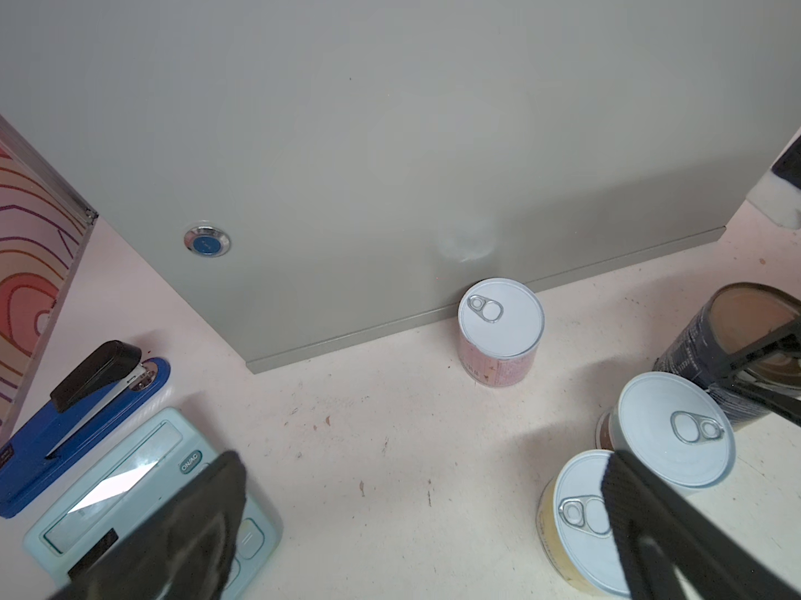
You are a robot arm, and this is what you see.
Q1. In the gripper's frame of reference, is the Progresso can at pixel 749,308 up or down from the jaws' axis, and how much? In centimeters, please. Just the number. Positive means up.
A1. -5.7

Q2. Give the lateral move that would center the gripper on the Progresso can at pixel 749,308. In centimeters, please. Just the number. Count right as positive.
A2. +23.3

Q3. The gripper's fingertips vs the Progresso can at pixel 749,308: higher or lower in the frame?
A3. lower

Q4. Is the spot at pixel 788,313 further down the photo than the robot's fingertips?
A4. no

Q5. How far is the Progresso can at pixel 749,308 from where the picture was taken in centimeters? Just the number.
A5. 26.1

